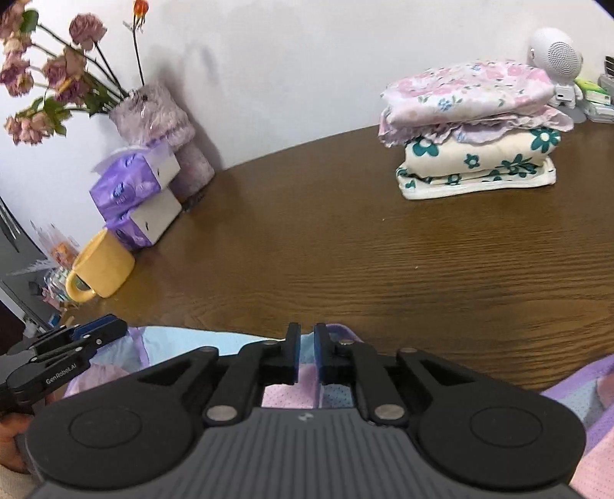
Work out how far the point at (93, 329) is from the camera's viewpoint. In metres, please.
That's 0.225 m.
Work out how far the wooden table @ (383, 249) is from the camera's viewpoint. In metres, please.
That's 0.223 m.
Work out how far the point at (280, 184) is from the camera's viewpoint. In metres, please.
That's 0.386 m.
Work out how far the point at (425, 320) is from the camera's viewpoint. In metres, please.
That's 0.165 m.
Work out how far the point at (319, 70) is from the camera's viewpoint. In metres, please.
That's 0.381 m.
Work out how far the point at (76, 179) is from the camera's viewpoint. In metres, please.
That's 0.794 m.
